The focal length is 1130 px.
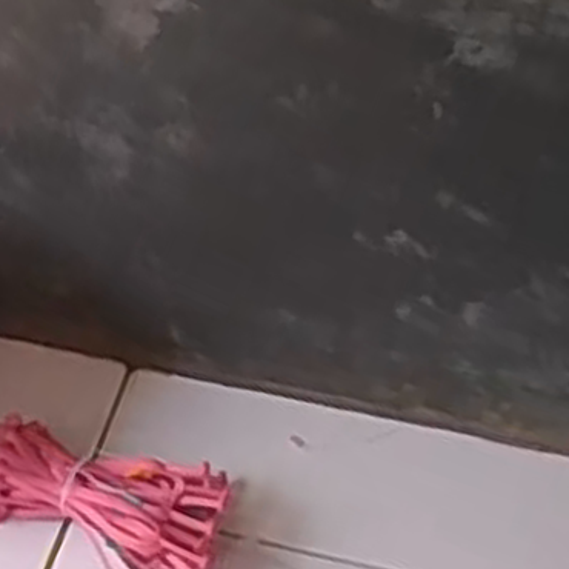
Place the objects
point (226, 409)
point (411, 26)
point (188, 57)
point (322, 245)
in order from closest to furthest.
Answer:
point (411, 26) < point (188, 57) < point (322, 245) < point (226, 409)

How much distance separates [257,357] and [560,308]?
245 millimetres

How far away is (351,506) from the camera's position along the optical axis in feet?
2.884

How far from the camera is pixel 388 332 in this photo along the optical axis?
0.867m

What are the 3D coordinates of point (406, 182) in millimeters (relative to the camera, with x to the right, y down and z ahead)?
(80, -68, 756)

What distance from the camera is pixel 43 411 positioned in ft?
3.187

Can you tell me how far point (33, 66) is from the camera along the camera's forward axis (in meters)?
0.768

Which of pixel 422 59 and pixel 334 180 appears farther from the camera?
pixel 334 180

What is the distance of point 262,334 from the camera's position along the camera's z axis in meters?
0.903

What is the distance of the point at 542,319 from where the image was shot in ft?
2.674

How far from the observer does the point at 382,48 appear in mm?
677

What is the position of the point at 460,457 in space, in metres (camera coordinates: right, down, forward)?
(0.134, 0.133, 0.907)

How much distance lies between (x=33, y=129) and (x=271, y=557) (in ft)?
1.188

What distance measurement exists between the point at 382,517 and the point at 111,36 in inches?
15.99

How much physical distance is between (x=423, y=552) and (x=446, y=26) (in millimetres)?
394

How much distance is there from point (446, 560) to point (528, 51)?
384mm

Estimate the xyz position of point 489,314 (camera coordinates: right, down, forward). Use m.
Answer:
(0.144, 0.020, 0.827)

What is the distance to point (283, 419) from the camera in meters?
0.937

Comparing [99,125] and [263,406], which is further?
[263,406]

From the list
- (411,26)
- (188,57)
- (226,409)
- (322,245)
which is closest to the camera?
(411,26)

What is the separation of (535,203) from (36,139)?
13.97 inches

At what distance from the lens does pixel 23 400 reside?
97.6 cm
